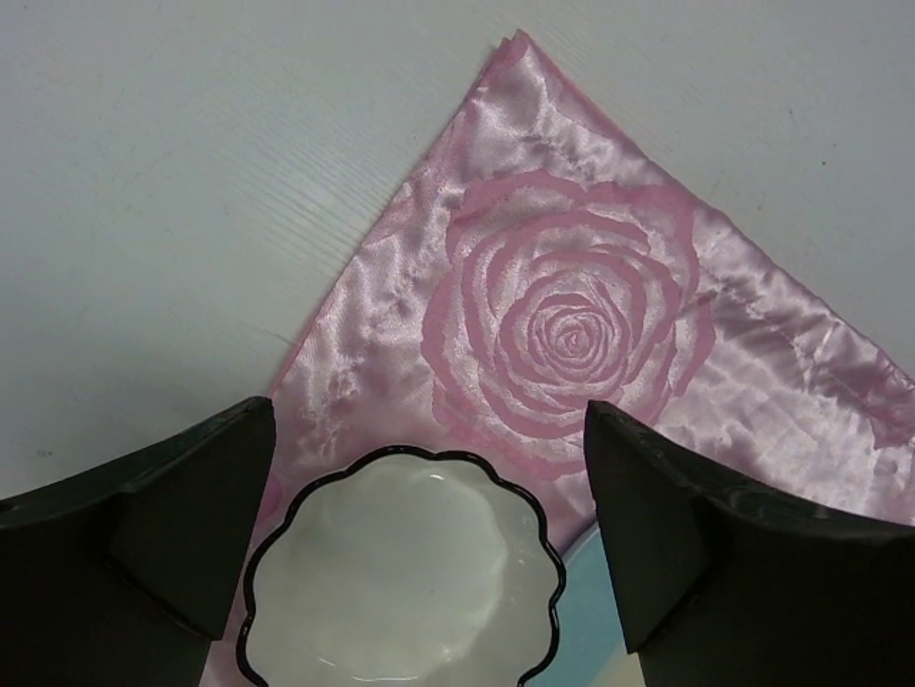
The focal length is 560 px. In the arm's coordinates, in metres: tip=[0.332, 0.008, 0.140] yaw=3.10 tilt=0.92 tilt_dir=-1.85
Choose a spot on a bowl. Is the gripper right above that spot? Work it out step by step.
Bowl: pixel (411, 571)
Where the gripper would land: (361, 385)
Offset right in the image ~ 0.024 m
Offset up in the image ~ -0.091 m
Image right, in the arm's axes = (cos(yaw), sin(yaw)) = (cos(3.10), sin(3.10)) = (-0.999, 0.042)
Image up, in the arm's axes = (-sin(yaw), cos(yaw)) = (-0.042, -0.999)
Move = offset right * image right + offset up * image up = 0.024 * (-0.999, 0.042) + (-0.091) * (-0.042, -0.999) = (-0.020, 0.092) m
New position = tip + move = (0.332, 0.008) + (-0.020, 0.092) = (0.312, 0.100) m
Distance to move = sqrt((-0.020)**2 + 0.092**2) = 0.094 m
Lined up (within 0.02 m)? 0.094 >= 0.02, so no
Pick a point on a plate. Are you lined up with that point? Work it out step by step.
Plate: pixel (592, 659)
Where the gripper would land: (361, 385)
Offset right in the image ~ 0.124 m
Offset up in the image ~ -0.150 m
Image right, in the arm's axes = (cos(yaw), sin(yaw)) = (cos(3.10), sin(3.10)) = (-0.999, 0.042)
Image up, in the arm's axes = (-sin(yaw), cos(yaw)) = (-0.042, -0.999)
Move = offset right * image right + offset up * image up = 0.124 * (-0.999, 0.042) + (-0.150) * (-0.042, -0.999) = (-0.118, 0.155) m
New position = tip + move = (0.332, 0.008) + (-0.118, 0.155) = (0.214, 0.163) m
Distance to move = sqrt((-0.118)**2 + 0.155**2) = 0.195 m
Lined up (within 0.02 m)? 0.195 >= 0.02, so no
